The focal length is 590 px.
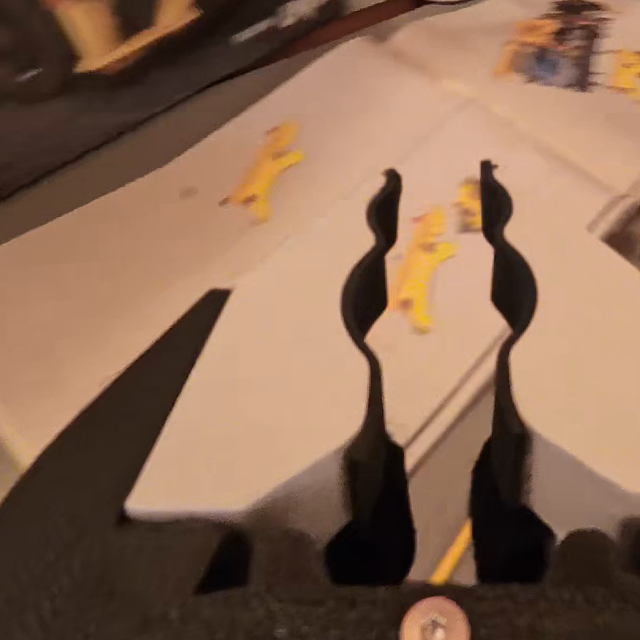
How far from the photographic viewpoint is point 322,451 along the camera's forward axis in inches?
2.90

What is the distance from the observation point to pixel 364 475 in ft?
0.253

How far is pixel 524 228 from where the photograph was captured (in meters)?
0.103

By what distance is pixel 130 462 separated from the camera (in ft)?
0.254

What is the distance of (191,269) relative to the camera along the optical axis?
0.281 m

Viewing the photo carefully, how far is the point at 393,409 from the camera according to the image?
0.242 meters

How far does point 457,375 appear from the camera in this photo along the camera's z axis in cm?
24.6

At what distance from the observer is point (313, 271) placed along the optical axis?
0.330 ft

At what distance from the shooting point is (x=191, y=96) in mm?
348
